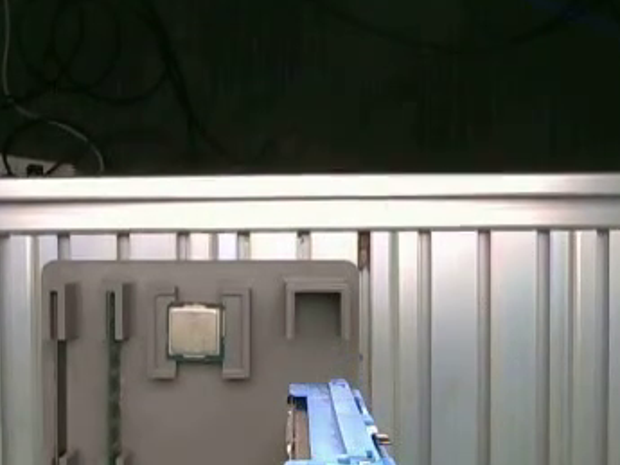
### At what distance from the camera does the point at 468,412 appear? Reply in plain English.
Along the camera's viewing axis, the point at 468,412 is 18.4 inches out.

### Looking at this photo, is the point at 24,24 farther from the camera than the point at 31,225?
yes

### i need the depth for the point at 114,368
Reply in plain English.
The picture puts the point at 114,368 at a depth of 17.7 inches.

### What's the depth of the point at 31,78 in this frame? Reply in plain English.
The estimated depth of the point at 31,78 from the camera is 51.8 inches.

### What's the distance from my viewpoint to the point at 540,35? Reply in plain English.
The picture puts the point at 540,35 at a depth of 51.9 inches.

### Need depth of the point at 232,306 from the camera. Reply in plain English.
The depth of the point at 232,306 is 17.7 inches.

